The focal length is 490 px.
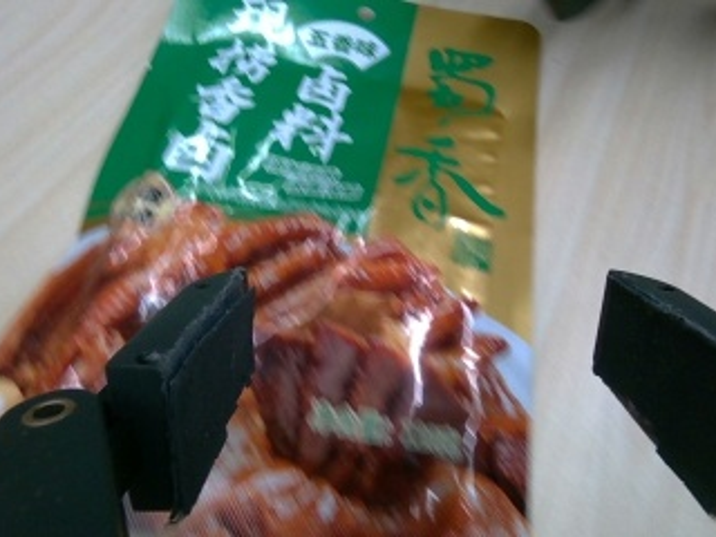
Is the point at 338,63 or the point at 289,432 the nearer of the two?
the point at 289,432

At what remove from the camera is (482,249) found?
0.170 meters

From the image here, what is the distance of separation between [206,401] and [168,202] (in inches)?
4.32

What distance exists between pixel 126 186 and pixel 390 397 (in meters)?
0.116

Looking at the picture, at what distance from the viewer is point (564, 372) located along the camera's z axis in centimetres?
15.2

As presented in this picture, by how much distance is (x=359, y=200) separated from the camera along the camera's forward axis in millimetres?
173

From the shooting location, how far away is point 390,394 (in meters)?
0.138

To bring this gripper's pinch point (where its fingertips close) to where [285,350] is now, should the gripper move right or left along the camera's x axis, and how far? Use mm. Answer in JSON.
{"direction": "left", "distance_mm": 36}

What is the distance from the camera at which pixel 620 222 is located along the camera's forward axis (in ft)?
0.588

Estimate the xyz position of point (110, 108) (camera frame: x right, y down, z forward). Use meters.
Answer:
(-0.100, -0.065, 0.202)

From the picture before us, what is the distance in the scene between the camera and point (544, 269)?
0.169m

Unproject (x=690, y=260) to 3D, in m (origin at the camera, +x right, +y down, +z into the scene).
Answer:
(0.123, -0.003, 0.172)

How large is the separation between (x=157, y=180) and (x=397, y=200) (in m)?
0.084

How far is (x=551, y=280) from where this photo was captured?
16.8cm

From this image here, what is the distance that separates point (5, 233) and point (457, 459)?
168mm

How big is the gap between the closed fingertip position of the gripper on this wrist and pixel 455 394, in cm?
4.3

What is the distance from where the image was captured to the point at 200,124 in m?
0.186

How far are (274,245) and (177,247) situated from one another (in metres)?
0.031

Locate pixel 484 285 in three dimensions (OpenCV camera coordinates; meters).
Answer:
(0.043, 0.006, 0.163)

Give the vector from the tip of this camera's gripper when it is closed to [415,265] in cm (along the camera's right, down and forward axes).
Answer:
(0.4, -0.9, 4.8)

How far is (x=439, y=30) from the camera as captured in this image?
0.730ft

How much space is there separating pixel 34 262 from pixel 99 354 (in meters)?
0.051

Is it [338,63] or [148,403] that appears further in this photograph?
[338,63]

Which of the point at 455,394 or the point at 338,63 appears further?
the point at 338,63

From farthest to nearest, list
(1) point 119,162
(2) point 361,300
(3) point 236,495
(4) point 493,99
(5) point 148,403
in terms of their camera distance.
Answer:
1. (4) point 493,99
2. (1) point 119,162
3. (2) point 361,300
4. (3) point 236,495
5. (5) point 148,403

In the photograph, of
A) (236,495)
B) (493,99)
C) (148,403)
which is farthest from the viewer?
(493,99)

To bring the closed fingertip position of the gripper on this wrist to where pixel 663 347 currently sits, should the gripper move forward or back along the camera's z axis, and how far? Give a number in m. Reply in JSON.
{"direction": "back", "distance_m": 0.037}
